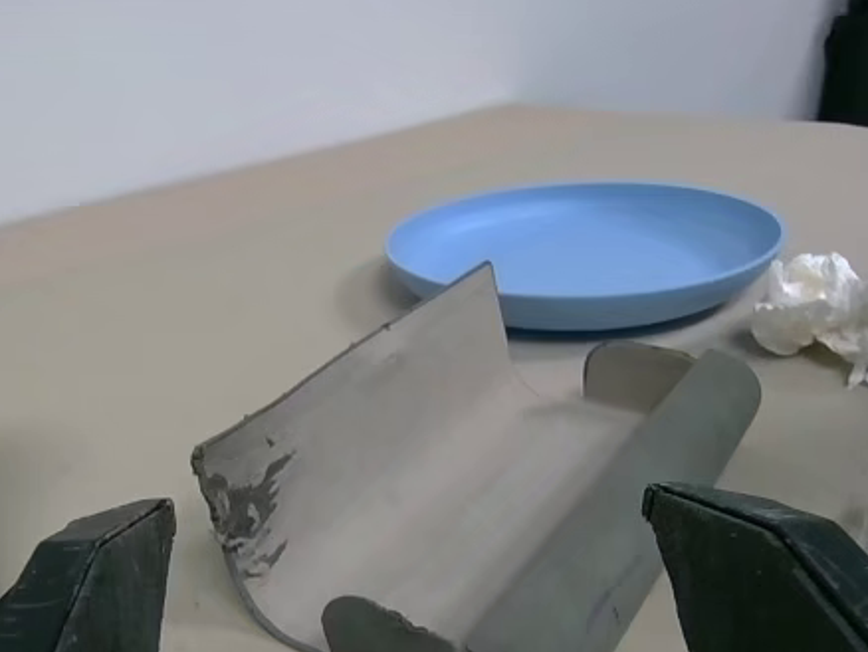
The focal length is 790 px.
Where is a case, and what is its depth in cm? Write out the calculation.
Pixel: (492, 528)
Edges: (305, 377), (651, 586)
Size in the image = √((651 − 305)² + (586 − 377)²) = 404 px
Real size ≈ 11.0 cm
Depth = focal length × real size ÷ size in the image = 790 × 11.0 ÷ 404 = 21.5 cm
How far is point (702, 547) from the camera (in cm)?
9.1
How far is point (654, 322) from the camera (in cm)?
33.9
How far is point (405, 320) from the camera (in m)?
0.26
